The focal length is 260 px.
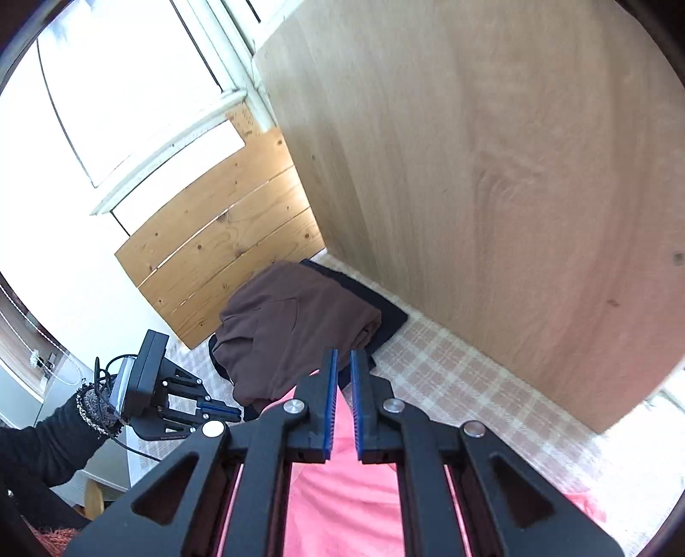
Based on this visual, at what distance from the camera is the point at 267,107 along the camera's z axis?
1.406ft

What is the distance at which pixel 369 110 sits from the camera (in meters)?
0.21

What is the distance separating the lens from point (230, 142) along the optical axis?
0.45 m

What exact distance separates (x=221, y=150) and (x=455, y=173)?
47.9 cm

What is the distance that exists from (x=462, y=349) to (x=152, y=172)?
648 mm

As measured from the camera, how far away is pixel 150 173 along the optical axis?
1.347 ft

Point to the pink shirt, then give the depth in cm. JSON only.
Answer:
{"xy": [343, 493], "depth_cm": 21.2}

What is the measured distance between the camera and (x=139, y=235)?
39.7 cm

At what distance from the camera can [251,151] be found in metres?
0.44

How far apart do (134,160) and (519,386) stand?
2.472ft

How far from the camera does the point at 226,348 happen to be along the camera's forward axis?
36.1 cm

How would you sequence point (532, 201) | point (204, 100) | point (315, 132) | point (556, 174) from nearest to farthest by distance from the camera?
point (556, 174) → point (532, 201) → point (315, 132) → point (204, 100)

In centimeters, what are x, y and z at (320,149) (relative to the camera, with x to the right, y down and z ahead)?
(-3.2, -18.7, 32.7)

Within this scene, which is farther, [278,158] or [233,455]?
[278,158]

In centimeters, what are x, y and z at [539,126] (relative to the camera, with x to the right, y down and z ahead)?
(11.2, -9.1, 9.8)

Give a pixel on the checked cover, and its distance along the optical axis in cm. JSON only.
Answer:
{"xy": [471, 386], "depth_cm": 26.0}

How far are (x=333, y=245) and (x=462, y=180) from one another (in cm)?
34.2

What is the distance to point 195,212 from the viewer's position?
437mm

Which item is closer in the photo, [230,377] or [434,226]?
[434,226]
